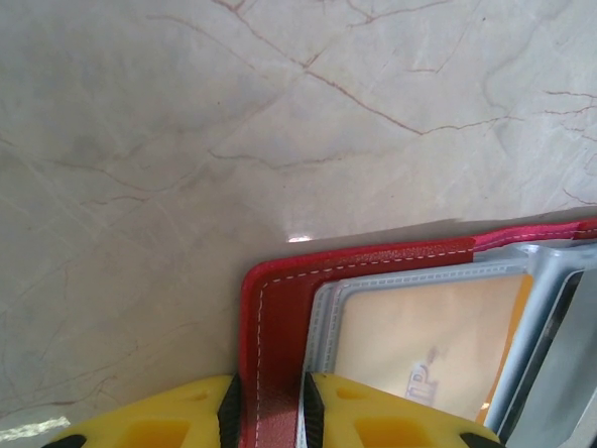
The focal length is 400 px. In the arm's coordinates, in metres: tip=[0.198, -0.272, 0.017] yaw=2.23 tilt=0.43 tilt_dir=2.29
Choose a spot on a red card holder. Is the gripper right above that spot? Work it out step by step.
Red card holder: at (279, 288)
Going straight down, the gripper lands at: (271, 393)
Offset right in the picture: about 0.001 m
Offset up in the picture: about 0.029 m
Picture right, in the arm's axes = (cos(yaw), sin(yaw)) = (cos(2.23), sin(2.23)) = (-0.612, 0.790)
Picture up, in the arm's axes = (-sin(yaw), cos(yaw)) = (-0.790, -0.612)
Move = offset right * picture right + offset up * picture up = 0.001 * (-0.612, 0.790) + 0.029 * (-0.790, -0.612) = (-0.024, -0.017) m
Goal = tip + move = (0.198, -0.272) + (-0.024, -0.017) = (0.174, -0.289) m
Distance to move = sqrt((-0.024)^2 + (-0.017)^2) = 0.029 m
Lined up (within 0.02 m)? 0.029 >= 0.02, so no
